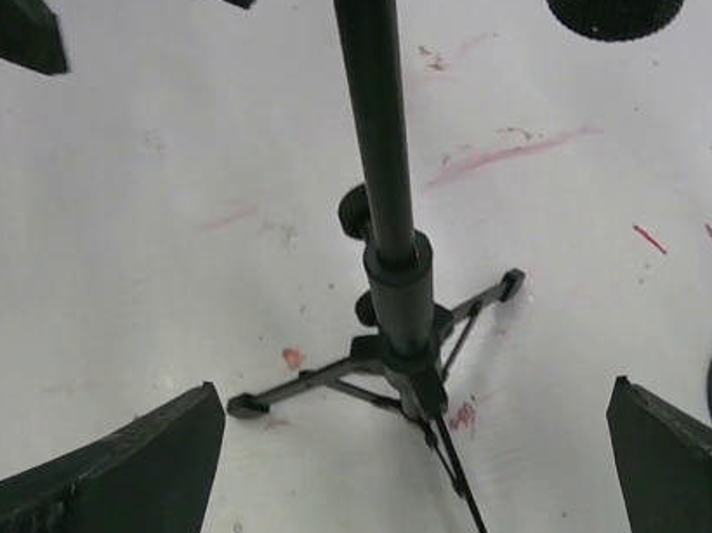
finger-to-tripod stand at 396,308 gap: 5.6 cm
